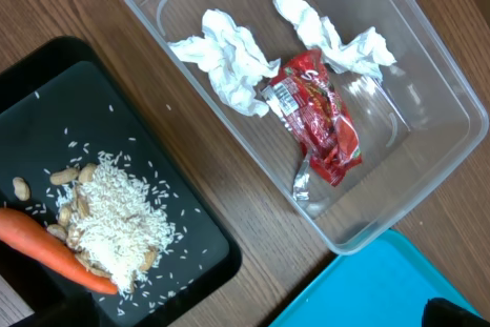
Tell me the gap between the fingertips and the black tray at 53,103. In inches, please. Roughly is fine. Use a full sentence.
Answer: Right now, the black tray at 53,103 is 13 inches from the gripper tips.
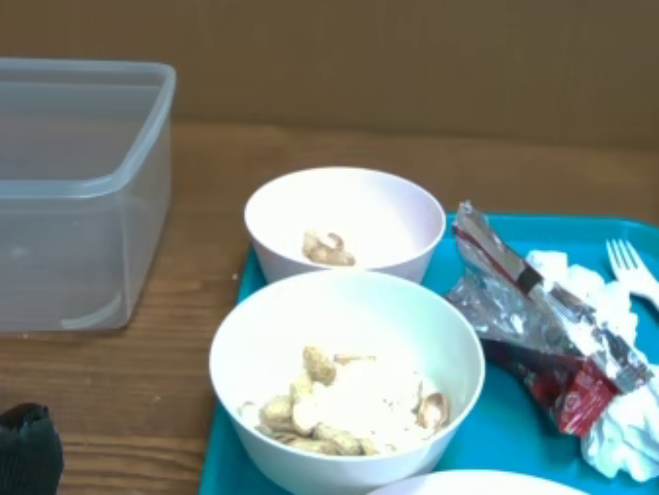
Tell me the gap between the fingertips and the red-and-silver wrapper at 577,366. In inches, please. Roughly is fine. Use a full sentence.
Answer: Right now, the red-and-silver wrapper at 577,366 is 8 inches from the gripper tips.
